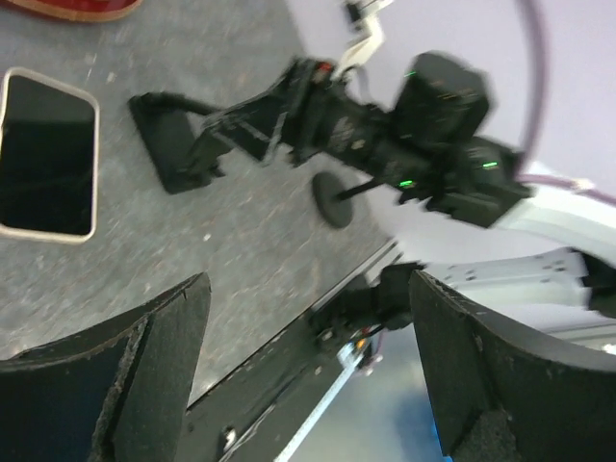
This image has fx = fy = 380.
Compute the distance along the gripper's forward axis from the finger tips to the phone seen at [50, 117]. 21 centimeters from the fingertips.
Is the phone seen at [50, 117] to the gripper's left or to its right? Looks like left.
